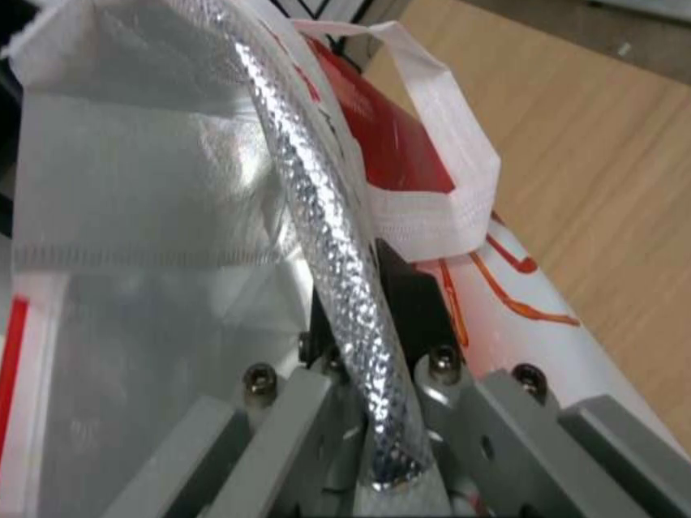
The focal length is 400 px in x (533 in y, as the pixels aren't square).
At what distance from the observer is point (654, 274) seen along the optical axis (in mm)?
272

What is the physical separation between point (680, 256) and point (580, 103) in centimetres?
14.4

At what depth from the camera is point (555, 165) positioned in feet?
1.177

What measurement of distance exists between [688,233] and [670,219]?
1.3cm

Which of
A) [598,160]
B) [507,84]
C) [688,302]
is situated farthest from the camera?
[507,84]

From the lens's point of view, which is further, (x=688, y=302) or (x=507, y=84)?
(x=507, y=84)

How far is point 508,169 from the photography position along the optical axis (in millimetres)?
396

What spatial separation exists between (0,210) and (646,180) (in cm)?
98.0

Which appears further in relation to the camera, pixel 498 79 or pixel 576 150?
pixel 498 79

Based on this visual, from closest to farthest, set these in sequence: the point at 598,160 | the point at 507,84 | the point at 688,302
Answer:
the point at 688,302 < the point at 598,160 < the point at 507,84

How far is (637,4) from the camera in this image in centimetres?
114.9

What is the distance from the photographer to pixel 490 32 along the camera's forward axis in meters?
0.496

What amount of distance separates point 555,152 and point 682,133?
0.294ft

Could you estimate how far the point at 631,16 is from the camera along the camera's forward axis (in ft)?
3.931

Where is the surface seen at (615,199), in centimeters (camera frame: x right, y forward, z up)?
(21.0, 30.9, 3.5)

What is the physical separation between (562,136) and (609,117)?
37mm

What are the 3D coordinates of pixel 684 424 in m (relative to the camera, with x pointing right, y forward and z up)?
(0.198, 0.235, -0.072)

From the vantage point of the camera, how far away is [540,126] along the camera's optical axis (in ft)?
1.263

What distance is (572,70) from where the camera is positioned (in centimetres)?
38.1

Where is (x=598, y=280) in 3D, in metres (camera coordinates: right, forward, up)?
(0.189, 0.297, -0.012)

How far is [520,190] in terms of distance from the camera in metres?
0.376

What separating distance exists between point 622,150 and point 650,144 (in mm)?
18
